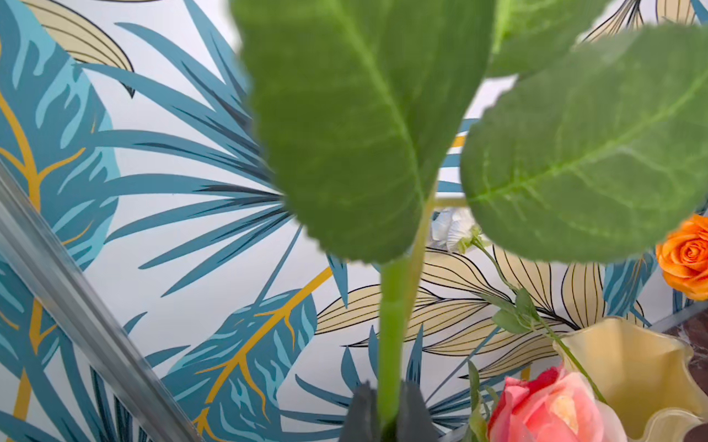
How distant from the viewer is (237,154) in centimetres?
47.2

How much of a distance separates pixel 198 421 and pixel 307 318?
0.216m

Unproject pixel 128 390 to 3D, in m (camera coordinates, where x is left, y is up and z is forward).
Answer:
(0.287, -0.202, 0.527)

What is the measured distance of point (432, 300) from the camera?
59.2 centimetres

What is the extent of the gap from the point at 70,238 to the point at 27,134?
0.118 m

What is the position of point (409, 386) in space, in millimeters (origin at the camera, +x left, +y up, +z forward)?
(-14, -37, 92)

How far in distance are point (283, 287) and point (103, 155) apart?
10.44 inches

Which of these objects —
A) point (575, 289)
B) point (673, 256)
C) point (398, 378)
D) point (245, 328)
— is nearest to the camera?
point (398, 378)

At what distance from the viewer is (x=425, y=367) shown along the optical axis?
63.2cm

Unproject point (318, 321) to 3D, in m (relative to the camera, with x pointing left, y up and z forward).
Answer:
(0.048, -0.137, 0.573)

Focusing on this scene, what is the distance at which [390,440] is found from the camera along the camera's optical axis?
84 millimetres

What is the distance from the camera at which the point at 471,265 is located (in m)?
0.582

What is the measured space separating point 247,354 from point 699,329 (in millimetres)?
762

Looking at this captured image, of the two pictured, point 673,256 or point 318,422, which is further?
point 318,422

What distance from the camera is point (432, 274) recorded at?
1.889ft

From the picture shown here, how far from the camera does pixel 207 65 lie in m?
0.430

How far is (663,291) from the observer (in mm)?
664

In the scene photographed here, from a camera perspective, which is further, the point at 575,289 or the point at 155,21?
the point at 575,289

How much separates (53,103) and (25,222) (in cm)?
12.8

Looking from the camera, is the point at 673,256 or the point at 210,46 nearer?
the point at 673,256

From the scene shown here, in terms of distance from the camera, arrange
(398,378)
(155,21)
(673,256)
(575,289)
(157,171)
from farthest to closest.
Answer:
(575,289) → (157,171) → (155,21) → (673,256) → (398,378)

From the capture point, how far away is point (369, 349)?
60.3 centimetres

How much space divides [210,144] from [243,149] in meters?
0.039
